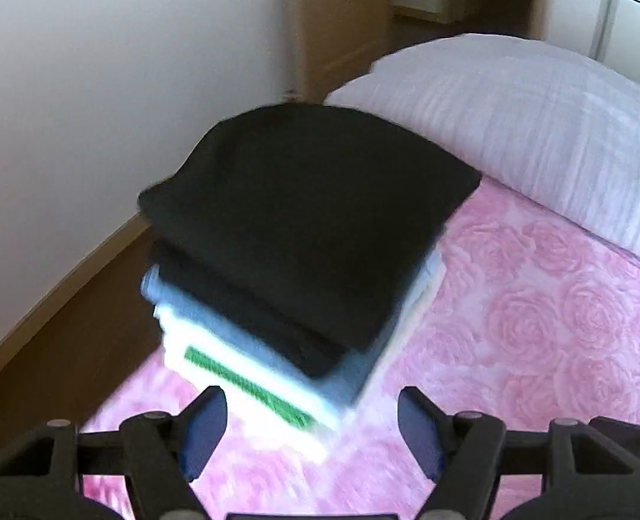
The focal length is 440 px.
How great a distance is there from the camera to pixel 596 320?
583 millimetres

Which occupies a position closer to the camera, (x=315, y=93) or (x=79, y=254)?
(x=79, y=254)

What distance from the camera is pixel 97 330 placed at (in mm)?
1281

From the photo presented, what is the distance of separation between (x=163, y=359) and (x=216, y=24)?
1.328m

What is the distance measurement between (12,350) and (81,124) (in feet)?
2.511

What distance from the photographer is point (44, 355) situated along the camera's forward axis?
3.981 feet

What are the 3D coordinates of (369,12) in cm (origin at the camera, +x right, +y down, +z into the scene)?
(25.5, -126.0, 198.9)

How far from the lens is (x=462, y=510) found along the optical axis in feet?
0.197

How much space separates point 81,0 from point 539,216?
4.129 ft

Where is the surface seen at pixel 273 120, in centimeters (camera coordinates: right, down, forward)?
(-5.0, -15.1, 46.2)

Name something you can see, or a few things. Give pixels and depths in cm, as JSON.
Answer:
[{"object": "pale wall", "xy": [25, 87], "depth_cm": 93.0}, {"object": "white pillow", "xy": [589, 134], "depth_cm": 68.2}, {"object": "pink rose-patterned bedspread", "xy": [530, 336], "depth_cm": 57.9}]

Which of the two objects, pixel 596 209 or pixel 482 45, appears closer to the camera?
pixel 596 209

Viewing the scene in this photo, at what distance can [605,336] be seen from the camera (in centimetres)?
56.0

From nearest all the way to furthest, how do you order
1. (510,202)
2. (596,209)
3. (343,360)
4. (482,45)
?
1. (343,360)
2. (596,209)
3. (510,202)
4. (482,45)

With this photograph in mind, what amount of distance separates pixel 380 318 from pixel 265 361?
144 mm

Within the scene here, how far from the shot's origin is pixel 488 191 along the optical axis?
779mm

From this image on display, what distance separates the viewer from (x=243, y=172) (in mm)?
408

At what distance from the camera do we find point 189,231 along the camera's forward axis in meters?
0.373
